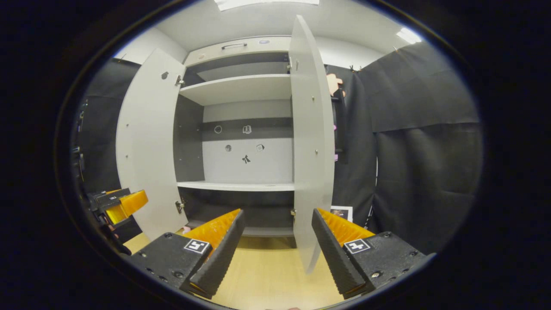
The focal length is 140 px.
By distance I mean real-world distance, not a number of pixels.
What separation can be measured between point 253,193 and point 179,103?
62.5 cm

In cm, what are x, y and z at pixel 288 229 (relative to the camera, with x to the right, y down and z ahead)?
(5.5, 36.7, 55.4)

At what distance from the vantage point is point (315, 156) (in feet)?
0.718

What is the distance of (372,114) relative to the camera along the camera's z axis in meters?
0.864

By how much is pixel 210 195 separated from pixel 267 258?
1.651ft

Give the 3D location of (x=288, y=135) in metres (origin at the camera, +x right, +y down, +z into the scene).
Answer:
(0.058, -0.126, 0.674)

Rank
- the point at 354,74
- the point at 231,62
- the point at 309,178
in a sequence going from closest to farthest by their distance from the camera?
the point at 309,178 < the point at 231,62 < the point at 354,74

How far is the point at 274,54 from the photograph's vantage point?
420mm

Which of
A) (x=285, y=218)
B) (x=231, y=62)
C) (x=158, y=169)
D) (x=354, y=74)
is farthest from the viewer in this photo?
(x=354, y=74)

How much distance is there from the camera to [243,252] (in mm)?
508

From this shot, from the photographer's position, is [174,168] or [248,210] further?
[248,210]

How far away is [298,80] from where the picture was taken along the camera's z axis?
298 mm

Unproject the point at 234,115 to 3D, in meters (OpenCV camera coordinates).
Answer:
(-0.222, -0.258, 0.673)

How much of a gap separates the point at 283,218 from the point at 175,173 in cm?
55.9

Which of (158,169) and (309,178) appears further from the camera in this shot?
(158,169)

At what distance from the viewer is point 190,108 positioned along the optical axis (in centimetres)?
54.5

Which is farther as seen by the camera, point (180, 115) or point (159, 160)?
point (180, 115)

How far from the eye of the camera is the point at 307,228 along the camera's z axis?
0.873ft

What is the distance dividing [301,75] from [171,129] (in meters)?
0.488

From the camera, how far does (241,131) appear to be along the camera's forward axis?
684mm

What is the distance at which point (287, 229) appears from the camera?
54.9 centimetres

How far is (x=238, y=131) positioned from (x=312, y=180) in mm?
557

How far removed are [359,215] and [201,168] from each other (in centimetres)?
133.3
